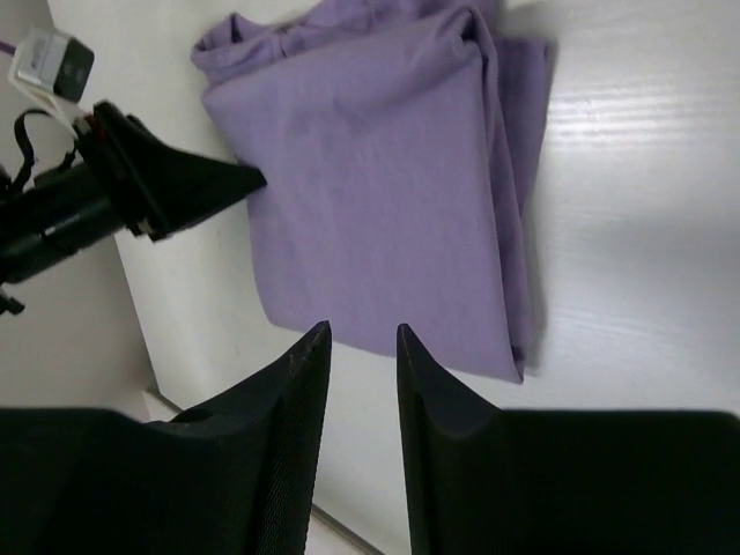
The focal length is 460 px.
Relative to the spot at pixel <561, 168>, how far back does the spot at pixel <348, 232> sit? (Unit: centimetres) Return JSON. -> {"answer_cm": 8.7}
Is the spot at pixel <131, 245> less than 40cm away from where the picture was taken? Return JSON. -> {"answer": false}
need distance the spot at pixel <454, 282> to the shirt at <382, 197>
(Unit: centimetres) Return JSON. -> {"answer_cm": 6.8}
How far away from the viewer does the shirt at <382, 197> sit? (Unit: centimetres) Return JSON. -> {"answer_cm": 27.4}
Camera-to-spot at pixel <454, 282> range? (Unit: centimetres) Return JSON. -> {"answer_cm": 25.7}
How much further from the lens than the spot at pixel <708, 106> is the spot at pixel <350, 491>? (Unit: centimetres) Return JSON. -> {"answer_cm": 26.7}
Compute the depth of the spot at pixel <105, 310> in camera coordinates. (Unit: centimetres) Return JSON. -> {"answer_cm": 73.8}
